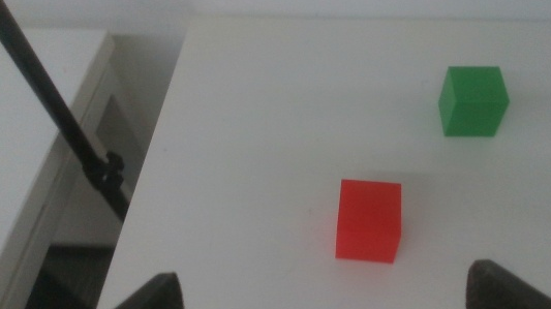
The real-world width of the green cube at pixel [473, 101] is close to 6.8 centimetres.
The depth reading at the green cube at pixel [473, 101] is 42.3 centimetres.
